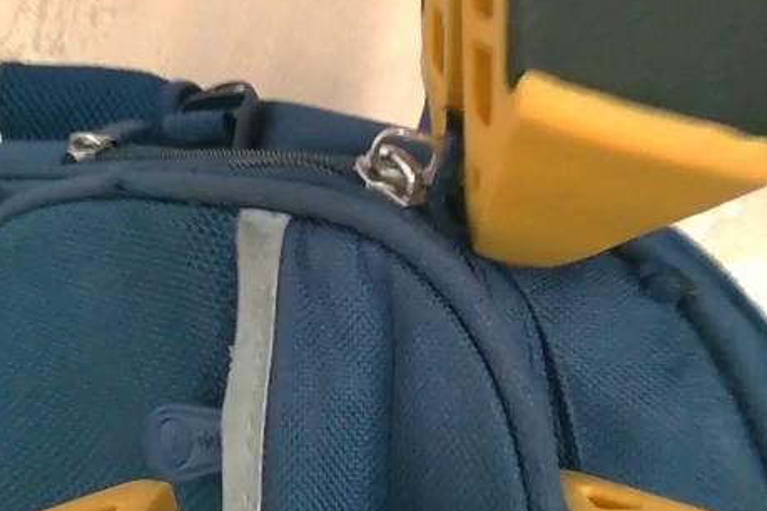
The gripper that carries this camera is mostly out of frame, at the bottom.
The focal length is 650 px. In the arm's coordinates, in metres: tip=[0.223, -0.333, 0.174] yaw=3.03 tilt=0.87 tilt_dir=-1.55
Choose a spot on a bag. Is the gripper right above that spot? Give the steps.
Bag: at (343, 436)
Going straight down, the gripper lands at: (344, 502)
Gap right in the image ≈ 0.002 m
Gap up in the image ≈ 0.007 m
Image right, in the arm's axes = (cos(yaw), sin(yaw)) = (cos(3.03), sin(3.03)) = (-0.994, 0.111)
Image up, in the arm's axes = (-sin(yaw), cos(yaw)) = (-0.111, -0.994)
Move = gap right × image right + gap up × image up = 0.002 × (-0.994, 0.111) + 0.007 × (-0.111, -0.994) = (-0.003, -0.007) m
Goal = tip + move = (0.223, -0.333) + (-0.003, -0.007) = (0.220, -0.340) m
Length of the move = √((-0.003)² + (-0.007)²) = 0.008 m
Lined up (within 0.02 m)? 0.008 < 0.02, so yes
